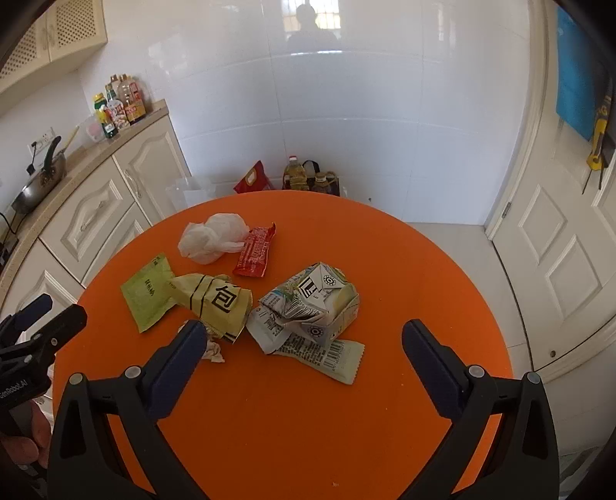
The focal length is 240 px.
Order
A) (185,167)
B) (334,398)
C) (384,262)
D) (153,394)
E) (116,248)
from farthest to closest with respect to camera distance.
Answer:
(185,167)
(116,248)
(384,262)
(334,398)
(153,394)

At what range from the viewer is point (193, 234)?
0.226 m

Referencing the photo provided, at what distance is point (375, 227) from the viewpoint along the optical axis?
267 mm

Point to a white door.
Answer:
(558, 239)

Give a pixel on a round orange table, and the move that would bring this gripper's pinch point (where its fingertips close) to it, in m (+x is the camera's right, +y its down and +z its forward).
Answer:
(308,423), offset (0.004, 0.087, 0.012)

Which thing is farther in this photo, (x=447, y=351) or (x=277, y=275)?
(x=277, y=275)

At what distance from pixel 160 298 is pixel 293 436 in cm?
18.8

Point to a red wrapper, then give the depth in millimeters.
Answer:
(255, 250), 249 millimeters

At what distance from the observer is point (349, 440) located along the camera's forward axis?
0.422 feet

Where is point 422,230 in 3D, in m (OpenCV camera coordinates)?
(0.656, -0.131, 1.167)

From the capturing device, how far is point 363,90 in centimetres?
72.7

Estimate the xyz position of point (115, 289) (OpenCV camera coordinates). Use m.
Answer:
(-0.244, 0.046, 0.240)

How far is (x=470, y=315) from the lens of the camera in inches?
7.06

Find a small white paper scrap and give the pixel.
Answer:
(212, 348)

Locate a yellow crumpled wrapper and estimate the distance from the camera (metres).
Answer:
(215, 302), 0.179 metres

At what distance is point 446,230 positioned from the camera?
1.147m

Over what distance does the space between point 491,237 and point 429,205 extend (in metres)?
0.454

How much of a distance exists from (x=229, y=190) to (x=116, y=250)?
2.021 feet

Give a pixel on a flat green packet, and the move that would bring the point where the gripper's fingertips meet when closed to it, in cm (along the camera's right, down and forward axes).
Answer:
(148, 292), offset (-17.2, 0.7, 9.4)

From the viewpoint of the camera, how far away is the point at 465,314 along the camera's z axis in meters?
0.181

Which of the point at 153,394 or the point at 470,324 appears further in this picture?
the point at 470,324

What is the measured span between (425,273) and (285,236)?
15.8 cm

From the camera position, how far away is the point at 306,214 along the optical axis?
0.959 feet
